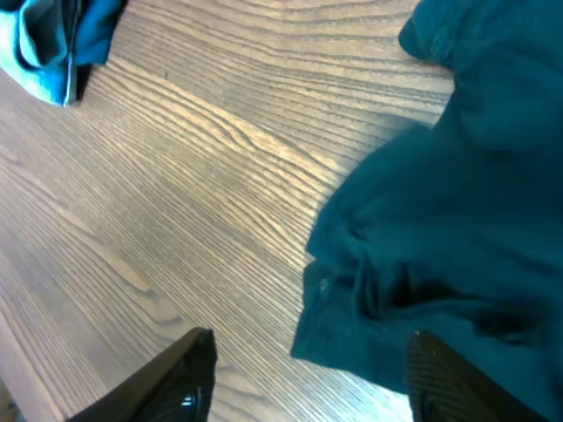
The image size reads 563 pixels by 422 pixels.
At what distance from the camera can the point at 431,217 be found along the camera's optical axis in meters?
0.18

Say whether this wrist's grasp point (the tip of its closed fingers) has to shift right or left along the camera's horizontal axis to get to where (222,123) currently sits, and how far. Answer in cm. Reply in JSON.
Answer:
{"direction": "left", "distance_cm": 4.9}

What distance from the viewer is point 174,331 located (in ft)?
1.03

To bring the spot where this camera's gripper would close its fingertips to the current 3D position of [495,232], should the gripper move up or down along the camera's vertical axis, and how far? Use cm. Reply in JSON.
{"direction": "up", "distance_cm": 2.5}

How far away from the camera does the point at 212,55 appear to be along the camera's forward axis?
0.29 meters

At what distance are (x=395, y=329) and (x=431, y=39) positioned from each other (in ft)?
0.45

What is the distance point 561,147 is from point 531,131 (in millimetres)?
13

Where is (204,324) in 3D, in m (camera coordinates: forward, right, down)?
(0.294, -0.058, 0.086)

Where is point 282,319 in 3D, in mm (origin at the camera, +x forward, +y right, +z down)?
(253, 1, 72)

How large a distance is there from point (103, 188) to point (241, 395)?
8.99 inches

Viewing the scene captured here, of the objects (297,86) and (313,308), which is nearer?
(313,308)

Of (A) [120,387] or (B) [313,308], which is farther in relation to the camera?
(B) [313,308]

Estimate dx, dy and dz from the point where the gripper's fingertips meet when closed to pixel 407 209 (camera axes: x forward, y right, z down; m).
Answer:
(0.090, 0.056, -0.035)

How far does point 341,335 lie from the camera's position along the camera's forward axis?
20.4 centimetres

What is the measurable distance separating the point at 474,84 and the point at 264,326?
193 mm

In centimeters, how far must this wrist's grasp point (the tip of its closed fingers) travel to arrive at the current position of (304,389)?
16.9

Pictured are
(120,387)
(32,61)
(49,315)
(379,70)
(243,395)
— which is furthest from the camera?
(49,315)

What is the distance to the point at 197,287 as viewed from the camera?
29.8cm

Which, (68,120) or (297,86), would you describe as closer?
(297,86)

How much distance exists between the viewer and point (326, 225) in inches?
8.52

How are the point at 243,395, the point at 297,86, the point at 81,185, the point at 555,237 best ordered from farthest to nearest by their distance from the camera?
the point at 81,185 > the point at 243,395 > the point at 297,86 > the point at 555,237

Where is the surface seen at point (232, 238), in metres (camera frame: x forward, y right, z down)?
(0.277, -0.034, 0.020)

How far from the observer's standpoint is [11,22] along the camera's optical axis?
0.31 m

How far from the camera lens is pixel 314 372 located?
0.24 m

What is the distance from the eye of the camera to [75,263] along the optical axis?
0.40m

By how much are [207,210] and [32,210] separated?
0.28 meters

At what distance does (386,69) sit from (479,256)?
0.372 ft
